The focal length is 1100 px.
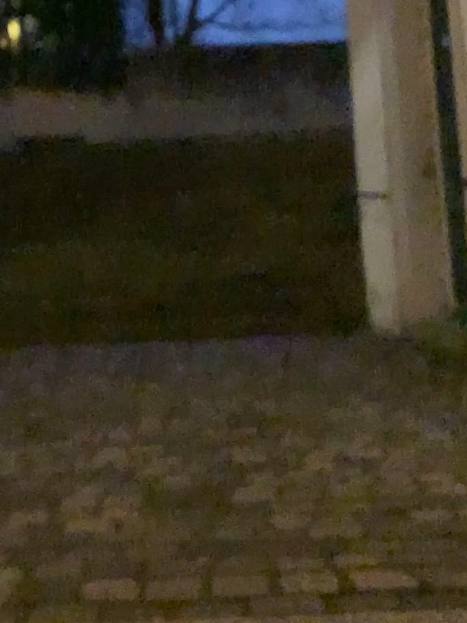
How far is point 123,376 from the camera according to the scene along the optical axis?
14.2 feet

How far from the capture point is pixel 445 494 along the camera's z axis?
91.5 inches

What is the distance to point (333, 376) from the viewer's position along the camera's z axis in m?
4.18

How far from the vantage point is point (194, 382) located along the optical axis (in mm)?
4127

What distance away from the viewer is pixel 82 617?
160 centimetres

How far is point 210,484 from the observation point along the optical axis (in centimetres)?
250

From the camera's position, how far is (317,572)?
1809 mm

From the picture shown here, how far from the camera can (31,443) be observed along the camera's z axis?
3053mm
